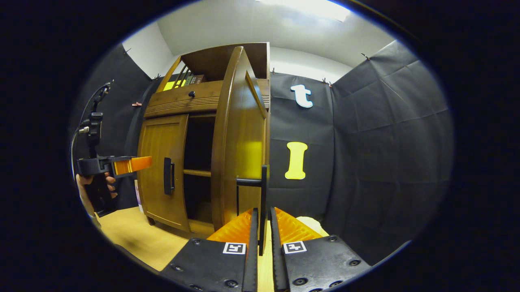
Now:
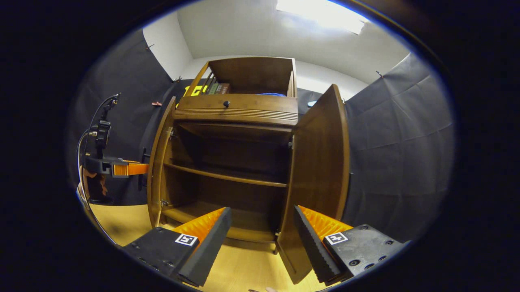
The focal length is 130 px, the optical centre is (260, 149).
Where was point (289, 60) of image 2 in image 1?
[264, 44]
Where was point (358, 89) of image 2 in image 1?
[345, 72]
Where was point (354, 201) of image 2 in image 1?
[348, 189]
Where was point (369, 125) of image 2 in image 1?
[358, 107]
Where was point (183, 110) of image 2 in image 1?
[153, 107]
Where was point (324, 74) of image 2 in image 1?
[310, 60]
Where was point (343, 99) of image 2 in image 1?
[329, 82]
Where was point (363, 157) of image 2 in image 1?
[354, 141]
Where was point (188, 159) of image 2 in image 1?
hidden
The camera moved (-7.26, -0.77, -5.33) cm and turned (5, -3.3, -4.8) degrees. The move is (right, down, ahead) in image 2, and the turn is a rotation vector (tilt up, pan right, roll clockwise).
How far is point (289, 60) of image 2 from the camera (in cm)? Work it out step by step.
Match in image 1: (264, 44)
Lens distortion: too large to triangulate
Depth ≈ 61.1 cm
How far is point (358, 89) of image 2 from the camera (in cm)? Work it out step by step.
Match in image 1: (345, 72)
Lens distortion: too large to triangulate
Depth ≈ 155.3 cm
